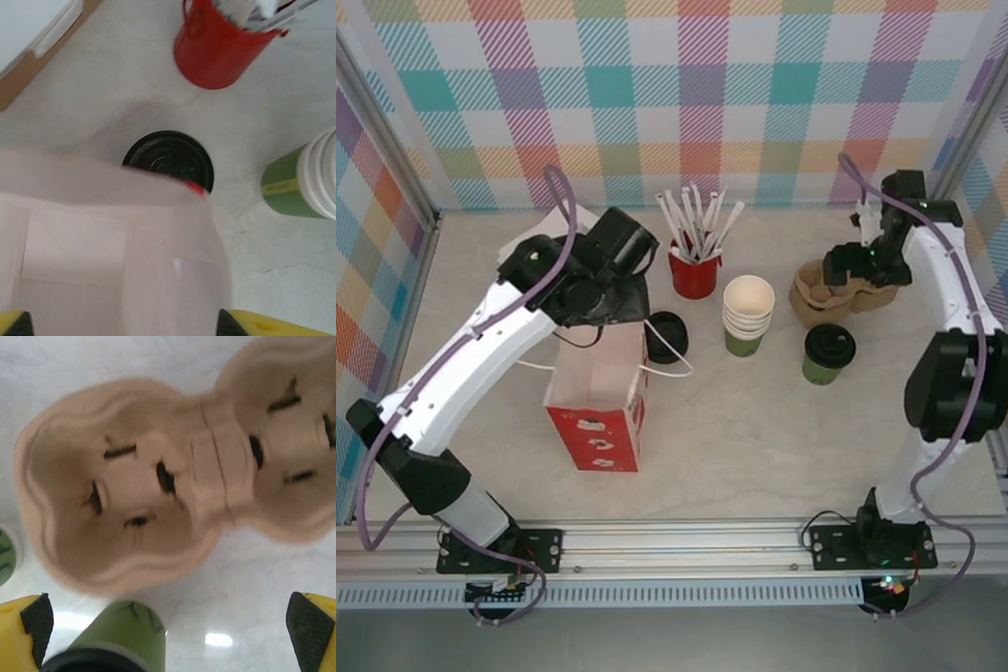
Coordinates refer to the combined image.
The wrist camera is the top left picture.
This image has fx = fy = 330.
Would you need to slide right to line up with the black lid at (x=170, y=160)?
yes

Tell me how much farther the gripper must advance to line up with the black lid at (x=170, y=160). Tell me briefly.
About 24.9 centimetres along the axis.

